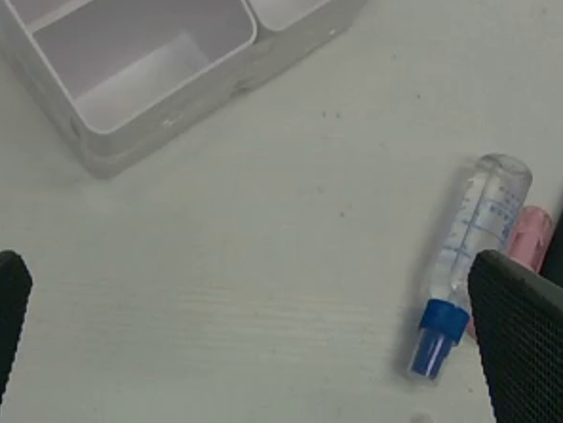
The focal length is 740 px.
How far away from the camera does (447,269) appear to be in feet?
1.27

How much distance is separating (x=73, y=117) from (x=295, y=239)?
137 millimetres

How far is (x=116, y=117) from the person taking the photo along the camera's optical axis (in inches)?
15.36

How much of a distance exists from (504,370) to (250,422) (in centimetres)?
25.7

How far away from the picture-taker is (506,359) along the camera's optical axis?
129 mm

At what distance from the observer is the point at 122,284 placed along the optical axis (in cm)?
37.4

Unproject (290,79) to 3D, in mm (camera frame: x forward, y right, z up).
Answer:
(425, 5, 76)

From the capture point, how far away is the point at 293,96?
42.2cm

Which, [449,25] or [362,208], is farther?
[449,25]

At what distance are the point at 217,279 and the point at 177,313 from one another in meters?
0.03

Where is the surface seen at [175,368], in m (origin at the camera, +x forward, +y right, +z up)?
(0.369, -0.052, -0.077)

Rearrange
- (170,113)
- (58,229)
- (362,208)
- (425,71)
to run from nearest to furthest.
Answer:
1. (170,113)
2. (58,229)
3. (362,208)
4. (425,71)

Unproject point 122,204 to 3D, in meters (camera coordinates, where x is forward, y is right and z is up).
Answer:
(0.385, -0.082, 0.004)

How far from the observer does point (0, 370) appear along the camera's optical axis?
0.454ft

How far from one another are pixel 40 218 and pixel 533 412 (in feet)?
1.00

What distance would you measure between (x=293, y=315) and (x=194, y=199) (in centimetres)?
8.0

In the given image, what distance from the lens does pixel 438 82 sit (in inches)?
17.49

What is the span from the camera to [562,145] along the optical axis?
1.480ft

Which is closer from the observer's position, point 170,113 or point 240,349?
point 170,113

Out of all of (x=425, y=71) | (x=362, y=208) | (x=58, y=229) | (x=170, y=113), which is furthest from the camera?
(x=425, y=71)

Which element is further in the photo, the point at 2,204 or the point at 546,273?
the point at 546,273

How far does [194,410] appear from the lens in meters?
0.37

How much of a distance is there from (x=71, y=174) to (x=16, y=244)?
0.148 ft
